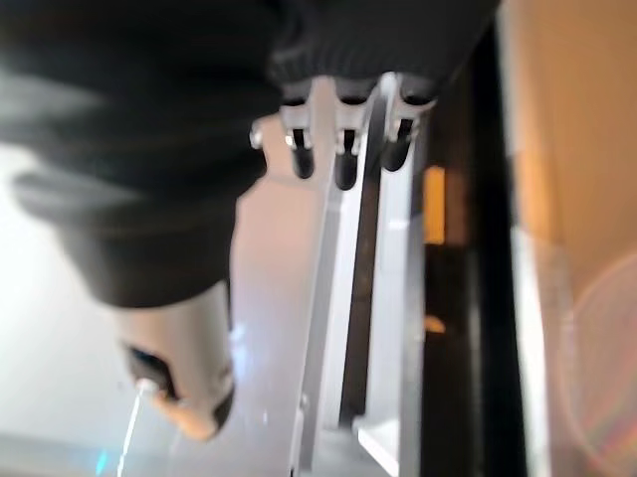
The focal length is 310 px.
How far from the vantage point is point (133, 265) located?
81mm

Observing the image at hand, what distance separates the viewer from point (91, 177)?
61mm

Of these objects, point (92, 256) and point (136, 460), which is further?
point (136, 460)

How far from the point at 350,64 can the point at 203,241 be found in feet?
0.194

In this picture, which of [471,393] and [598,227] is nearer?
[471,393]

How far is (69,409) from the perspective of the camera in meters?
0.281

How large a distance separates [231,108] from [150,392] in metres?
0.091

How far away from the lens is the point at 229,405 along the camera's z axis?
0.121 m

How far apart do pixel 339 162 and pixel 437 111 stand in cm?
5.0

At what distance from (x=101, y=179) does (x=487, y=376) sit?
139 millimetres

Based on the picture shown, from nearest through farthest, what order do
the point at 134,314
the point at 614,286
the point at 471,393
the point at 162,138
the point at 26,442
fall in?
the point at 162,138
the point at 134,314
the point at 471,393
the point at 614,286
the point at 26,442

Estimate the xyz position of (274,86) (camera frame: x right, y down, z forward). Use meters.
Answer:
(-0.006, -0.035, 0.066)

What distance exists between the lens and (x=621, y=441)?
0.133 meters

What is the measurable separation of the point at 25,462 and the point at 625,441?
419 millimetres

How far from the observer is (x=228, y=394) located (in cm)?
11.7

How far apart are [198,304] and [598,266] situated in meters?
0.175

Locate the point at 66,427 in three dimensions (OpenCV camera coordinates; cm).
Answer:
(-21.3, 15.5, 27.8)

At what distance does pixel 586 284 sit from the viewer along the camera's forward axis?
144 millimetres

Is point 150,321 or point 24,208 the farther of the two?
point 150,321

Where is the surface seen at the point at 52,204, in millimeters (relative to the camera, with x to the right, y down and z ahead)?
(-52, -10, 65)

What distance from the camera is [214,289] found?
9.7 cm

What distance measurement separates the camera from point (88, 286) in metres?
0.087

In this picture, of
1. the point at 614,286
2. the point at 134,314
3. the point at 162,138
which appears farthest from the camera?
the point at 614,286
